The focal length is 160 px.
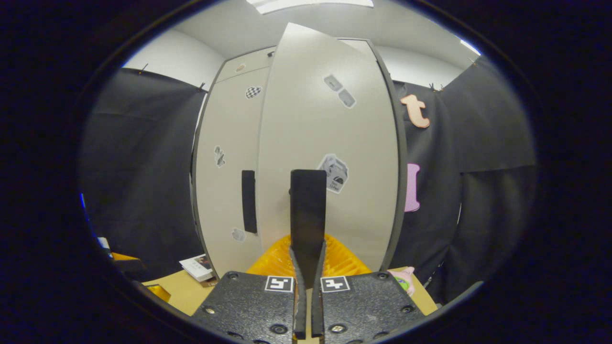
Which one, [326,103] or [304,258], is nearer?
[304,258]

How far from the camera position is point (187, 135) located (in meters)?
0.84

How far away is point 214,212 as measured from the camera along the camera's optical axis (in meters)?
0.35

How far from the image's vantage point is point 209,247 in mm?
364

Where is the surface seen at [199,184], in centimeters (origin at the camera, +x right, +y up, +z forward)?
(-30.0, -2.7, 35.0)

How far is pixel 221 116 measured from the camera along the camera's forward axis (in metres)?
0.34

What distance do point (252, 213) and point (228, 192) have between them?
0.10 m

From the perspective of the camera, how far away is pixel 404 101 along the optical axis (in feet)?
2.44

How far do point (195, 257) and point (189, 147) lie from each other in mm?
837

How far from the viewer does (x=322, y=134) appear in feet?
0.79

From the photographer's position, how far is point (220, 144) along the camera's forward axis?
34.0 centimetres

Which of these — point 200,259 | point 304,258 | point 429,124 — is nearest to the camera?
point 304,258

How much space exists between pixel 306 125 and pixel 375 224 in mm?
240

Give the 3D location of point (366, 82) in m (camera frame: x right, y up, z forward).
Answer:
(0.119, 0.213, 0.239)

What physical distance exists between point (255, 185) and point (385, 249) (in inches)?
12.29

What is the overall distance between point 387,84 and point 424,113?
0.79 m

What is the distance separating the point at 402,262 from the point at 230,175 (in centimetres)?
113.7

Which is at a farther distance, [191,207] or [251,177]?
[191,207]

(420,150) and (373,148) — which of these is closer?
(373,148)

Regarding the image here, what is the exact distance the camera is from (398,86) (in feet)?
2.48

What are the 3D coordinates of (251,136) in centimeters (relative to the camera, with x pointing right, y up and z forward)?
(-12.6, 10.1, 32.4)

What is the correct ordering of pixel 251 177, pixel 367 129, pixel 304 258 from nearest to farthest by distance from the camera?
pixel 304 258, pixel 367 129, pixel 251 177

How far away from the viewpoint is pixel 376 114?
234 mm
